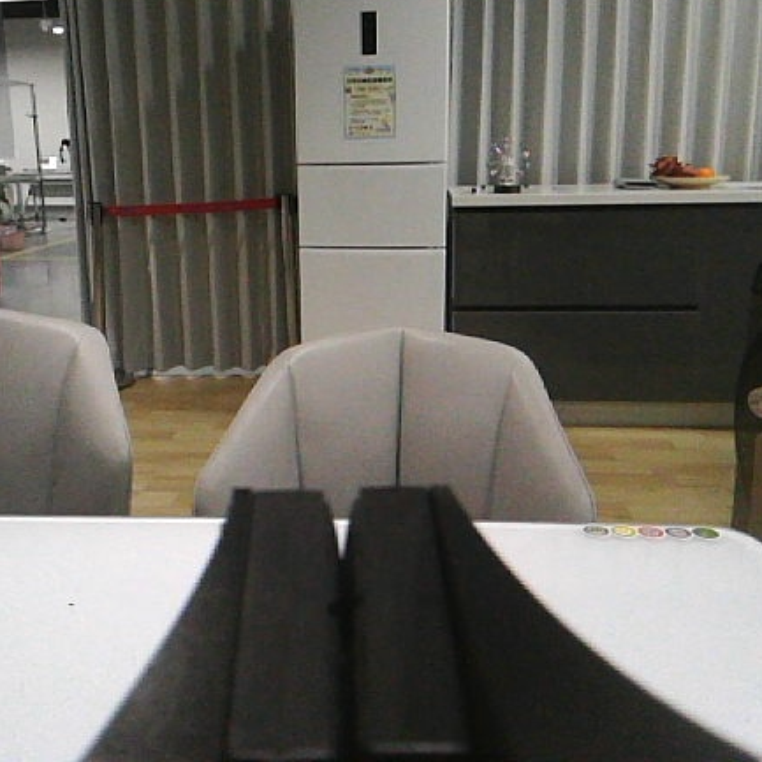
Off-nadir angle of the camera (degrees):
73
